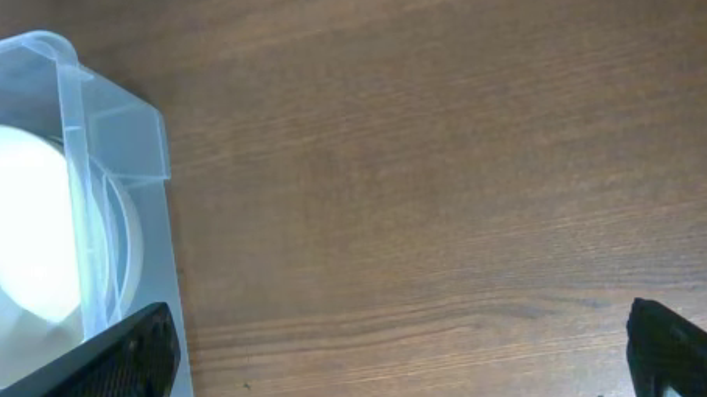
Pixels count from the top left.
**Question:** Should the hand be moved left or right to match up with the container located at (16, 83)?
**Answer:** left

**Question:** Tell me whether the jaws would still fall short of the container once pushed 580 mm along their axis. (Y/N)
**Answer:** N.

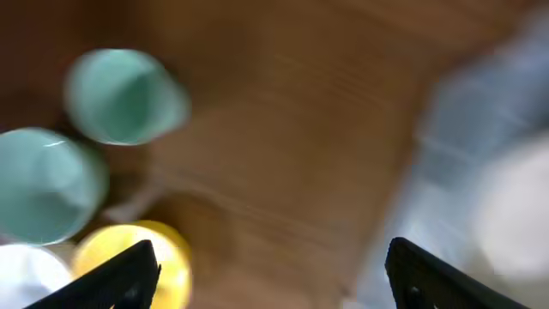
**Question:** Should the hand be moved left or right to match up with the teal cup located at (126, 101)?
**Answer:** left

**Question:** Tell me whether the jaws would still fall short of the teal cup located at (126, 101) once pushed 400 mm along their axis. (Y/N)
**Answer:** N.

